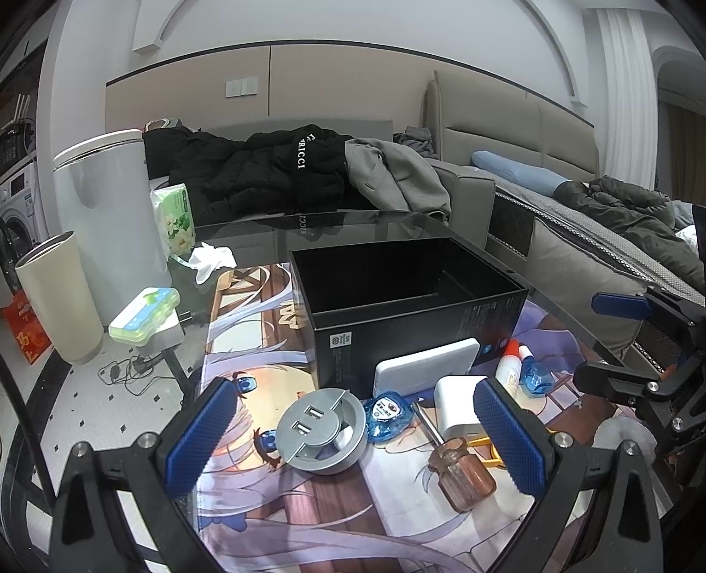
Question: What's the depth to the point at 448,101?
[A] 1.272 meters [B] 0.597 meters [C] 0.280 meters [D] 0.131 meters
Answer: [A] 1.272 meters

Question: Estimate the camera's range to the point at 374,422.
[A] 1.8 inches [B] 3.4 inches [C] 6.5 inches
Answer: [C] 6.5 inches

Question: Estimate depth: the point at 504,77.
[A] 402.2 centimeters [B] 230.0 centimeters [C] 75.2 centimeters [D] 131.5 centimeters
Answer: [D] 131.5 centimeters

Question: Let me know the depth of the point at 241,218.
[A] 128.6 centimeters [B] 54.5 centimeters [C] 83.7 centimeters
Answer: [C] 83.7 centimeters

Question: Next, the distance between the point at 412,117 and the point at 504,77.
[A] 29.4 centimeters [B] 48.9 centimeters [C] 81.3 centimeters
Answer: [C] 81.3 centimeters

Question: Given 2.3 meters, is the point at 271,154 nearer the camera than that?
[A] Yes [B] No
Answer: [A] Yes

